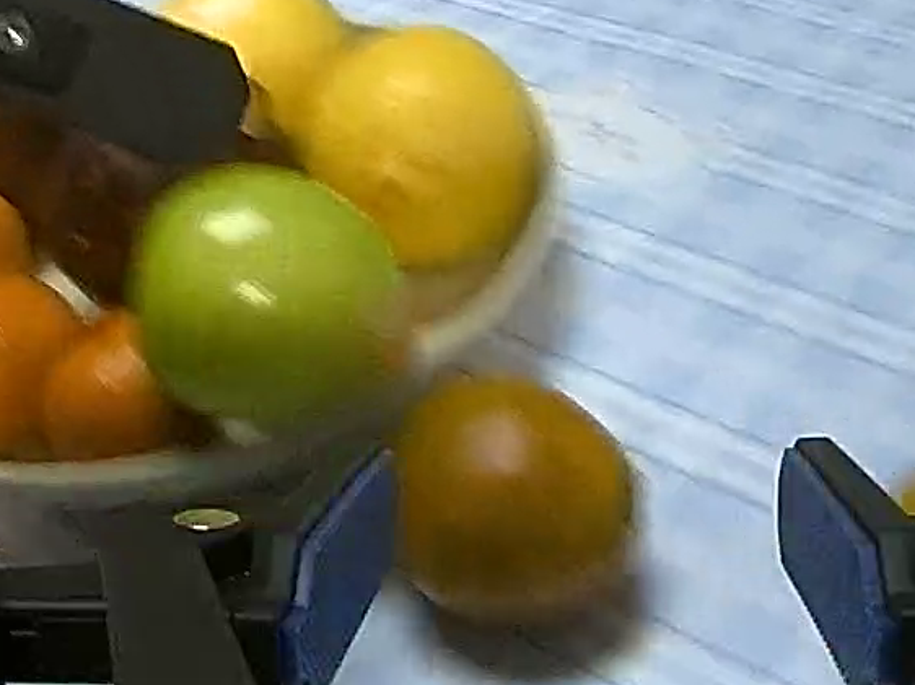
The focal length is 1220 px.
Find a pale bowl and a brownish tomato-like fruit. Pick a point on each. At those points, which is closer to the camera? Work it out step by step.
Pale bowl: at (492, 288), depth ≈ 25.1 cm
Brownish tomato-like fruit: at (507, 497), depth ≈ 19.2 cm
Comparison: 19.2 < 25.1
Closer to the camera: brownish tomato-like fruit
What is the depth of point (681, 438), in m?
0.247
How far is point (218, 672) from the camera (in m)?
0.072
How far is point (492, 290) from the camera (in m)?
0.250
